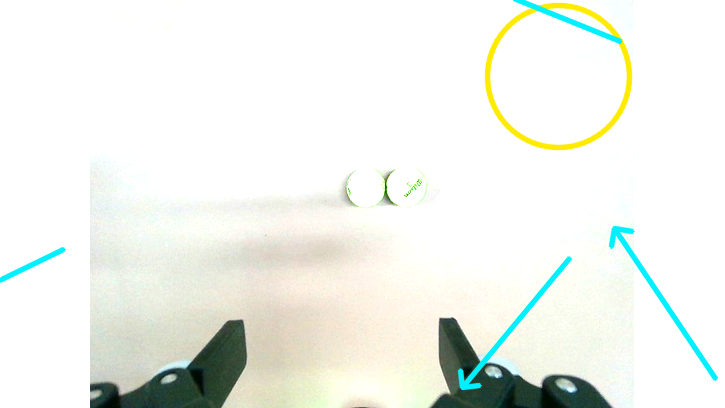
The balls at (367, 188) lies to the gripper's right.
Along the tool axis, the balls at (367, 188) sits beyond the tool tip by 40.1cm.
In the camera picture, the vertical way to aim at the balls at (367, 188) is up.
